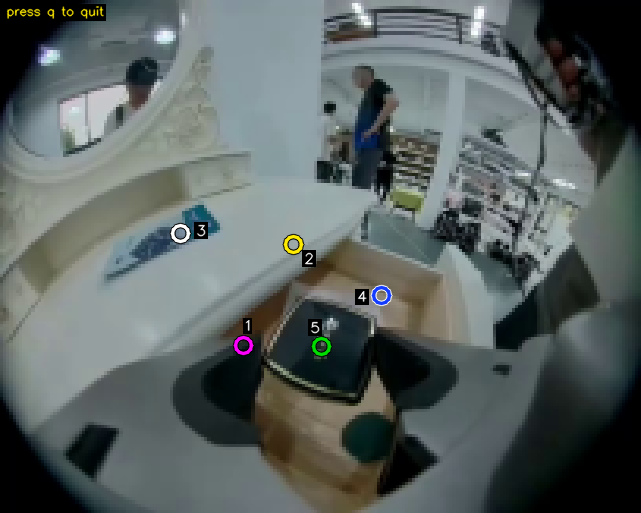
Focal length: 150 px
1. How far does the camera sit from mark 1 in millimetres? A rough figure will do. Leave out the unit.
61
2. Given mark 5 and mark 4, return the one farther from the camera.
mark 4
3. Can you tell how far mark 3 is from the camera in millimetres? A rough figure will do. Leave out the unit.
136
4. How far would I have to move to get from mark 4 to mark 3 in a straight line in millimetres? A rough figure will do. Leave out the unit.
311
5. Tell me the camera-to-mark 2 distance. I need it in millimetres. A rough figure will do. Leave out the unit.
131
